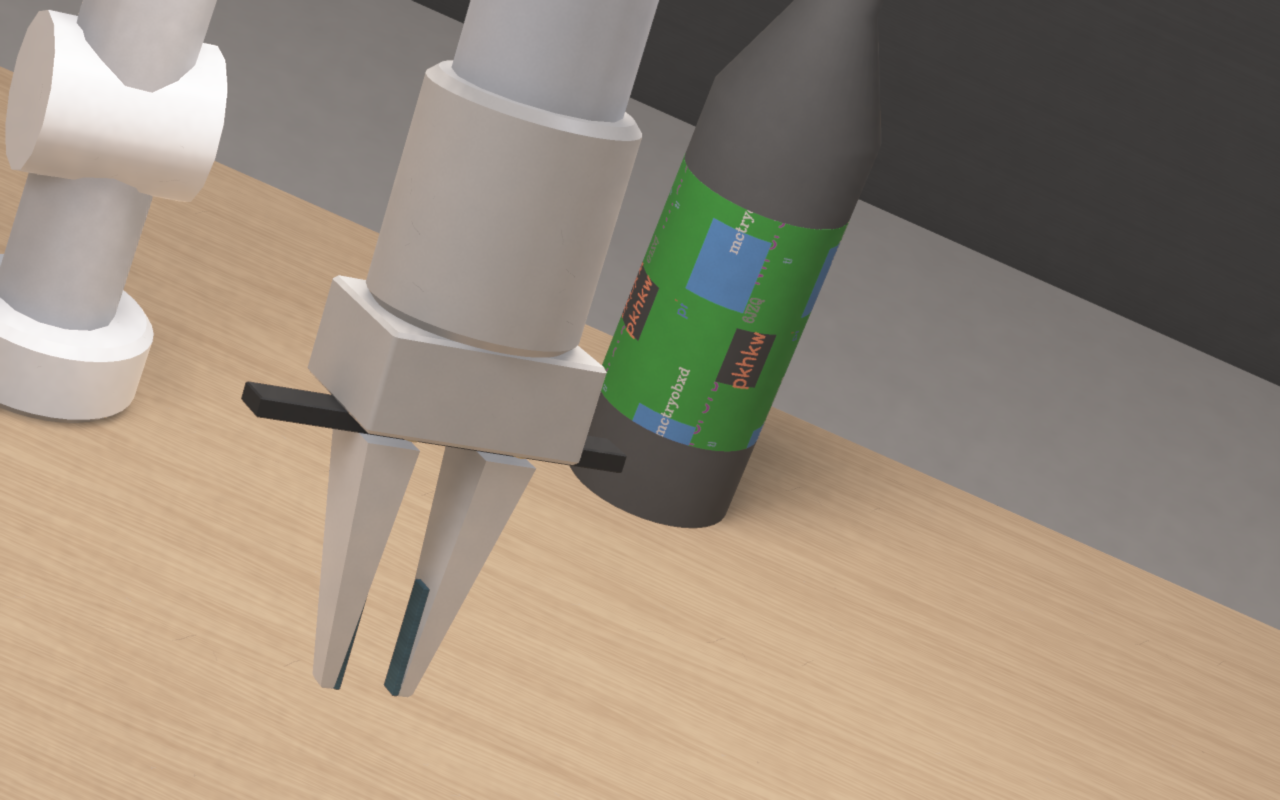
Input: Give me the range from the camera to pixel (55, 631). Roughly is fine.
Output: 4 feet.
Input: Where along the depth axis is pixel (674, 379), counting from the camera? Roughly is fine.
Output: 4 feet.
Input: What's the distance from my viewpoint to pixel (85, 182)? Roughly is fine.
Output: 4 feet.
Input: So how far away from us is pixel (164, 151) in this picture? Roughly is fine.
Output: 4 feet.
Input: Can you tell how far pixel (118, 341) is from the camera? Roughly is fine.
Output: 4 feet.
Input: Estimate the camera's range to pixel (92, 226). Roughly is fine.
Output: 4 feet.
